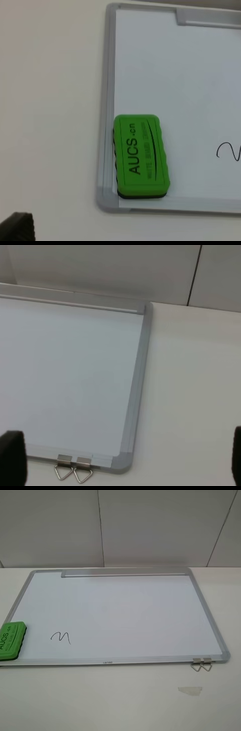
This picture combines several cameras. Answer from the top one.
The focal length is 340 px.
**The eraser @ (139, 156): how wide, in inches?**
2.3 inches

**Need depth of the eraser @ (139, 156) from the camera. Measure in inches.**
15.8 inches

